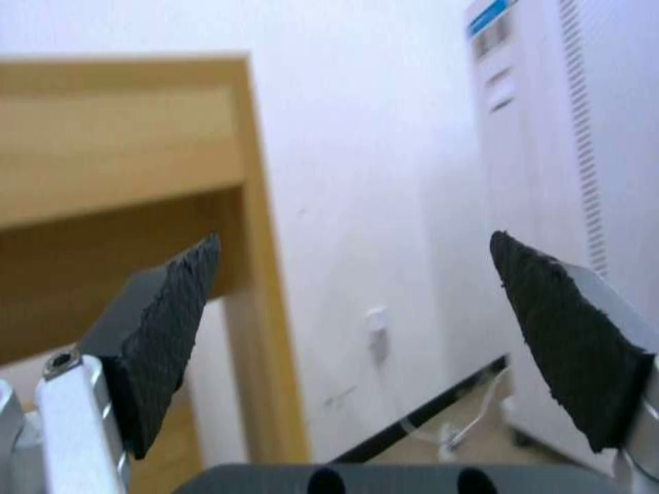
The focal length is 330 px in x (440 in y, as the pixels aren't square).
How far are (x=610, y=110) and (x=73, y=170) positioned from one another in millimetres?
943

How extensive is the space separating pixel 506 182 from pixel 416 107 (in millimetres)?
451

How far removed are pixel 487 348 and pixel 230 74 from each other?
54.05 inches

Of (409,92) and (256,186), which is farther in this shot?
(409,92)

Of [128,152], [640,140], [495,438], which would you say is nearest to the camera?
[128,152]

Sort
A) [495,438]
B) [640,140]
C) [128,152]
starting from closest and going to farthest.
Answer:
[128,152] → [640,140] → [495,438]

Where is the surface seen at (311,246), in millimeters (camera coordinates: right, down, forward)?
(-56, 0, 1035)

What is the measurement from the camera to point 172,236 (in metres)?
0.399

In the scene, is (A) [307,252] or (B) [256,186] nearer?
(B) [256,186]

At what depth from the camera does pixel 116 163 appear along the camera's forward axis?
0.261 metres

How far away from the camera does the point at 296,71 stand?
101.9 cm

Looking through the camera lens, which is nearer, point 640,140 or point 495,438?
point 640,140

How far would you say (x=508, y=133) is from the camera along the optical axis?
2.794ft

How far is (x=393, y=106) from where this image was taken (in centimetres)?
117.3

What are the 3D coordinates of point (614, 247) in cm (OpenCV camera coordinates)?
(62.8, 0.1, 72.8)

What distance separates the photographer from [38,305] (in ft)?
1.200

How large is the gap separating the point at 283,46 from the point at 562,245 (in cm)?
84.7

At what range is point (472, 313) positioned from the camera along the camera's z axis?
1325mm

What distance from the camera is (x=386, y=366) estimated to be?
3.766ft

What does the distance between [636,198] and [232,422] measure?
3.503ft

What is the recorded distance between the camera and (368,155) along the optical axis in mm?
1126

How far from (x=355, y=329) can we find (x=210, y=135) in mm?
873

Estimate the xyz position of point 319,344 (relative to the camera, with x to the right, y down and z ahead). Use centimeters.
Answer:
(-3.3, 22.9, 104.4)
